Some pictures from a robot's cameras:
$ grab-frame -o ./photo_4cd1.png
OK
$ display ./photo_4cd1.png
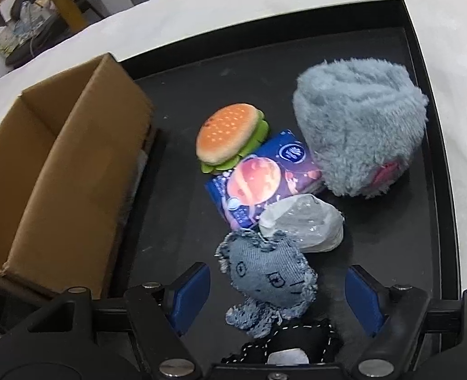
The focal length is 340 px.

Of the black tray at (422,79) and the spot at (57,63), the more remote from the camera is the spot at (57,63).
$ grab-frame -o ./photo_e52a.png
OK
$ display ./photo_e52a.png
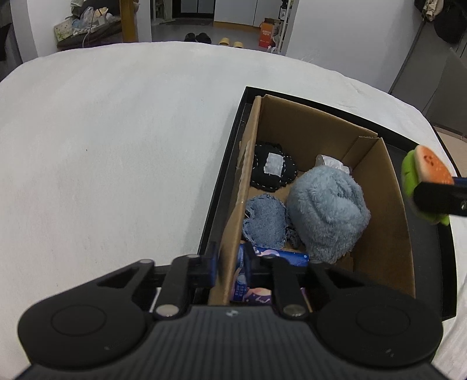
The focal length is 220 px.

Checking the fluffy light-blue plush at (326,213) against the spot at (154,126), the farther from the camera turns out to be the spot at (154,126).
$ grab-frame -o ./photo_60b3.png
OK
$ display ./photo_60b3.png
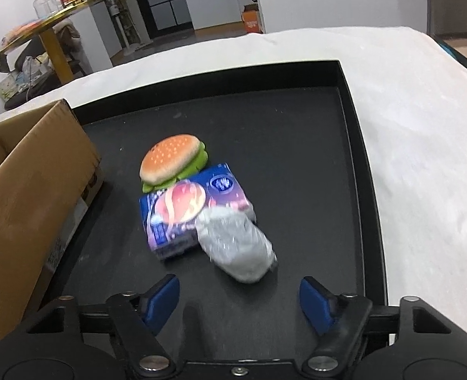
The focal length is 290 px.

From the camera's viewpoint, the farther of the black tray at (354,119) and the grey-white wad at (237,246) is the black tray.
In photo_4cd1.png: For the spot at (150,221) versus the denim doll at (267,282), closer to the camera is the denim doll at (267,282).
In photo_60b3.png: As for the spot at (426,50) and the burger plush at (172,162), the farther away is the spot at (426,50).
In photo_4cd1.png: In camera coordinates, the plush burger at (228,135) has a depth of 24 cm.
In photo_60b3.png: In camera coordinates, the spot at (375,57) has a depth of 37 cm.
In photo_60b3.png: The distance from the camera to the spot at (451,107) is 24 cm.
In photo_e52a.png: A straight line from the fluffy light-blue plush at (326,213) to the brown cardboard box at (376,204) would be 8 cm long.
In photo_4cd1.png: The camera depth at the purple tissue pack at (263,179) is 22 cm.
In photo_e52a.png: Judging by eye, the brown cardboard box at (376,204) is 19 cm from the camera.
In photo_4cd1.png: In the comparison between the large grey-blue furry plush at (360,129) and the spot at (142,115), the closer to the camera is the large grey-blue furry plush at (360,129).
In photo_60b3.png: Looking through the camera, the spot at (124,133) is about 34 cm away.
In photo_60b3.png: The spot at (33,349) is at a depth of 5 cm.
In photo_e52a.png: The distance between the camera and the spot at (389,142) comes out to 35 cm.
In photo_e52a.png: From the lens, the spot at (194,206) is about 24 cm away.
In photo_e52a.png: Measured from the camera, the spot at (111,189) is 24 cm away.
